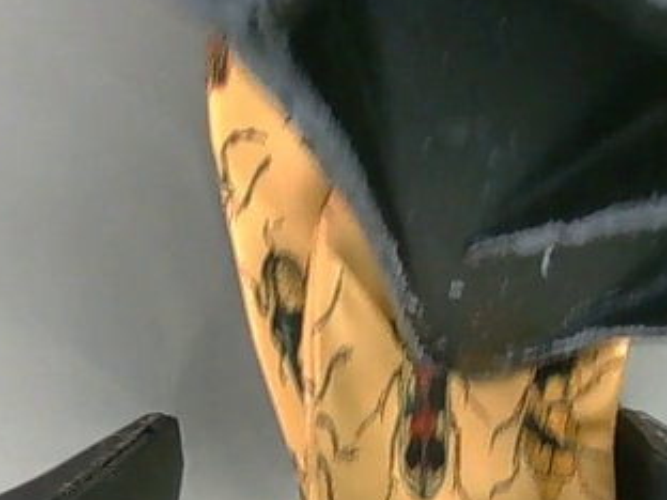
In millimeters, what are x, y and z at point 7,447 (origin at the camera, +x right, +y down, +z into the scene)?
(-64, 39, 164)

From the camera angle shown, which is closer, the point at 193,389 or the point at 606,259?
the point at 606,259

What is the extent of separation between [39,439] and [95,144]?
0.191ft

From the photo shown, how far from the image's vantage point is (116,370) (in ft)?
0.520

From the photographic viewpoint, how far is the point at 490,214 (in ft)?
0.260

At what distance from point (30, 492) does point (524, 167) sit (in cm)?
7.5

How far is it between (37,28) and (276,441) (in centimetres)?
8.4

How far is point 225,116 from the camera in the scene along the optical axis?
0.453 ft

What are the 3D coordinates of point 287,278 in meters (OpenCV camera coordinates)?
(-0.007, 0.005, 0.139)

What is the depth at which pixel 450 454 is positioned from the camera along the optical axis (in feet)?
0.404

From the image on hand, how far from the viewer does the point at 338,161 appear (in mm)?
72

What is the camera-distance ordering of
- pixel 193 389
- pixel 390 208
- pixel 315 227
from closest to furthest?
pixel 390 208 → pixel 315 227 → pixel 193 389

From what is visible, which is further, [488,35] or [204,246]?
[204,246]

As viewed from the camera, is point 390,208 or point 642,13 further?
point 390,208

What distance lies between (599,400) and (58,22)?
10.9 centimetres

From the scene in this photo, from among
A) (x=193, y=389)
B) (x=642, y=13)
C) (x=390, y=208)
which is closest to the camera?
(x=642, y=13)

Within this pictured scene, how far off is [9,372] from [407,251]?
0.339 feet

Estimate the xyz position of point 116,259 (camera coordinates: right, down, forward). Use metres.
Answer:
(-0.039, 0.002, 0.155)

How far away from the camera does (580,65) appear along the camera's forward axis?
60mm

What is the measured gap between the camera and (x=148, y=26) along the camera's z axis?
0.148 m

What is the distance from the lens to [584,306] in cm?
9.1

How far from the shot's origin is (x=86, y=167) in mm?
153

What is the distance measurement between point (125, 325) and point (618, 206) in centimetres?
11.0
